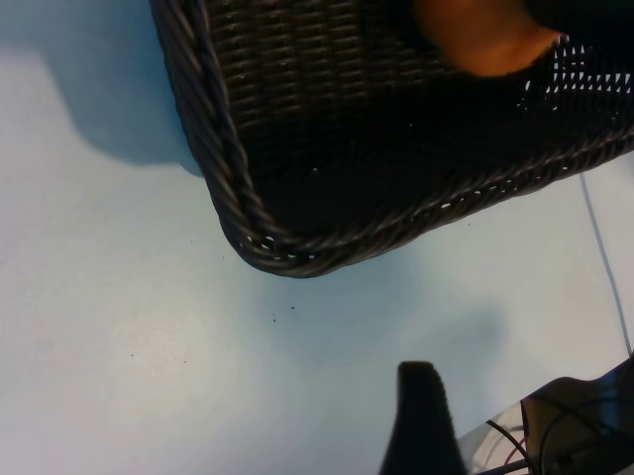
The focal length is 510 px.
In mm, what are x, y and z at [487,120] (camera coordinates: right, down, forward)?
(83, -53, 261)

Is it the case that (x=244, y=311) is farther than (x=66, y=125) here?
Yes

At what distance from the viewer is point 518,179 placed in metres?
0.207

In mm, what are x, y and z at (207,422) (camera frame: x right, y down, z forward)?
(-54, 92, 239)

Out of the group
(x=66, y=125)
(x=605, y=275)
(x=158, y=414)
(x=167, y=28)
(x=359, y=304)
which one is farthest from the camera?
(x=605, y=275)

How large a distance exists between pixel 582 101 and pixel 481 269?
0.106m

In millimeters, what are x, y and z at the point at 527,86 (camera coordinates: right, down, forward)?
(110, -74, 278)

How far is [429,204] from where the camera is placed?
0.620 feet

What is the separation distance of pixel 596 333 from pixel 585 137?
20.3 cm

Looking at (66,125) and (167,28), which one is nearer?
(167,28)

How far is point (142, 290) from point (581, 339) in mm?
299

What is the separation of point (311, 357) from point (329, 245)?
0.109 meters

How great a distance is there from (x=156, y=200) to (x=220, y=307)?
57mm

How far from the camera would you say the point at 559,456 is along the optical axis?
17.16 inches

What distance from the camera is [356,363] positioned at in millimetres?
277

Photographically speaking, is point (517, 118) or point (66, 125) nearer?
point (66, 125)

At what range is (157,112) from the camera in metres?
0.205

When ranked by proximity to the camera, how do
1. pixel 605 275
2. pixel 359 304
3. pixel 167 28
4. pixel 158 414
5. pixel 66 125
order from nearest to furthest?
pixel 167 28
pixel 66 125
pixel 158 414
pixel 359 304
pixel 605 275

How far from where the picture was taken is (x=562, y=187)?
1.052ft

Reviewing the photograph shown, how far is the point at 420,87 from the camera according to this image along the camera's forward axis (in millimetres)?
252

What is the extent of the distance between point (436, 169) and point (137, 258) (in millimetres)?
127

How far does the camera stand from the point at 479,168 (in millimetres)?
204

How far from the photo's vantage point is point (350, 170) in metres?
0.227
